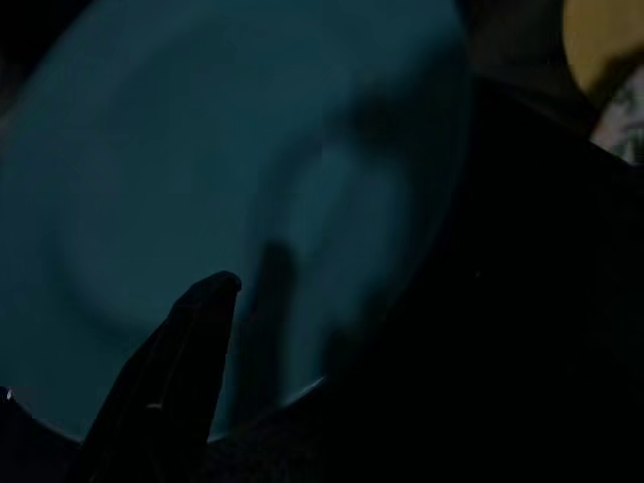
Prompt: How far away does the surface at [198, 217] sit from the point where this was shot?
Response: From where the picture was taken, the surface at [198, 217] is about 16.0 centimeters away.

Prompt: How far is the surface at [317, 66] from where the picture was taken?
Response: The camera sees the surface at [317, 66] at a depth of 15.3 centimeters.

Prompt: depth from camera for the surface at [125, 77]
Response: The surface at [125, 77] has a depth from the camera of 19.9 centimeters.

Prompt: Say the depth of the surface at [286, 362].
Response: The surface at [286, 362] has a depth from the camera of 11.2 centimeters.

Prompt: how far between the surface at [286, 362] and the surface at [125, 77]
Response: distance from the surface at [286, 362] to the surface at [125, 77] is roughly 16.6 centimeters

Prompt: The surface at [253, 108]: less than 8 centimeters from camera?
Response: no

